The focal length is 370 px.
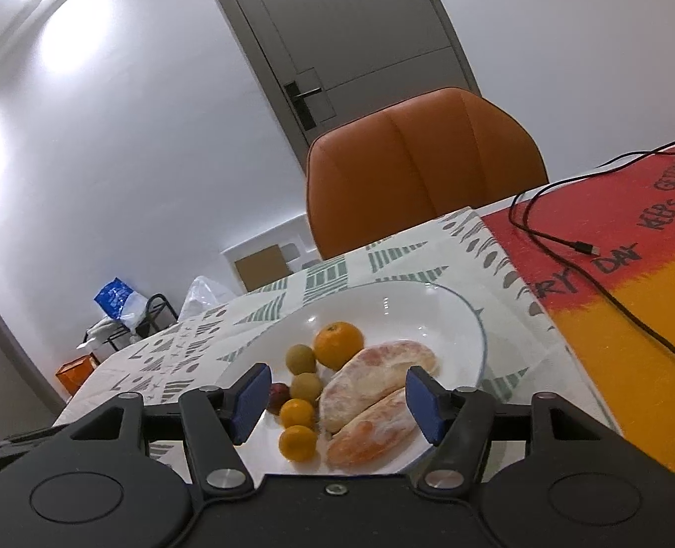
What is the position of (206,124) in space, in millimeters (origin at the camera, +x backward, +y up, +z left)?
(-1530, 689, 595)

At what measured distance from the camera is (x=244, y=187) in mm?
1655

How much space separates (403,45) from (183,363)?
1529 millimetres

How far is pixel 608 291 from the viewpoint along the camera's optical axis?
0.749 ft

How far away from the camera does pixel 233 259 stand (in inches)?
69.00

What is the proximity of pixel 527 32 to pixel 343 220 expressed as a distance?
0.848m

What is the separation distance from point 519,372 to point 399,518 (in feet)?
0.609

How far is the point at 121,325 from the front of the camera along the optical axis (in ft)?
6.050

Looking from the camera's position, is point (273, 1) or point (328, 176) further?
point (273, 1)

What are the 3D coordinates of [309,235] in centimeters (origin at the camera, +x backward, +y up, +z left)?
(-172.3, 18.0, 13.0)

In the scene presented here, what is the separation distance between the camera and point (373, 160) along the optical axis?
69.6cm

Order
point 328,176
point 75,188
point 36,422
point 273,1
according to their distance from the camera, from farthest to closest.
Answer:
point 36,422 → point 75,188 → point 273,1 → point 328,176

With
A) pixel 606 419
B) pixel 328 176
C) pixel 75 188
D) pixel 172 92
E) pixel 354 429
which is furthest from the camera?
pixel 75 188

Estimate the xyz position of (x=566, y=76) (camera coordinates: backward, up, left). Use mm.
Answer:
(-767, 545, -623)

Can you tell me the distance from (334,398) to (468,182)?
0.586m

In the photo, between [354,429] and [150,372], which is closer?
[354,429]

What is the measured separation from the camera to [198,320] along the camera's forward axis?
528 mm

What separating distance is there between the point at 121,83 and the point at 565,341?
77.61 inches

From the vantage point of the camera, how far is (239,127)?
60.62 inches

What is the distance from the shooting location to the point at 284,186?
1.650m

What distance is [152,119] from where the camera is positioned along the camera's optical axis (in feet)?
4.944

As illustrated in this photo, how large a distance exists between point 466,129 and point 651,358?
0.609m

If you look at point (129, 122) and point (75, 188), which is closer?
point (129, 122)
